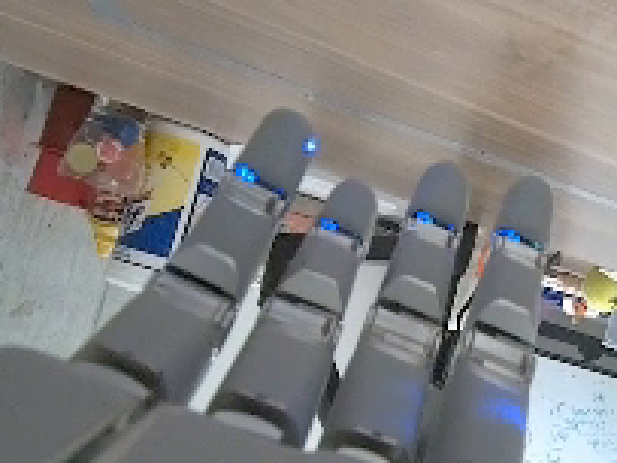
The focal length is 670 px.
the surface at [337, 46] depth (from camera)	13.7 in
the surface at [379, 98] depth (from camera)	15.9 in
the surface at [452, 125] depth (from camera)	15.9 in
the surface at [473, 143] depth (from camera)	16.7 in
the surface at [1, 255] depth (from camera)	41.1 in
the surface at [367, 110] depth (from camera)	17.3 in
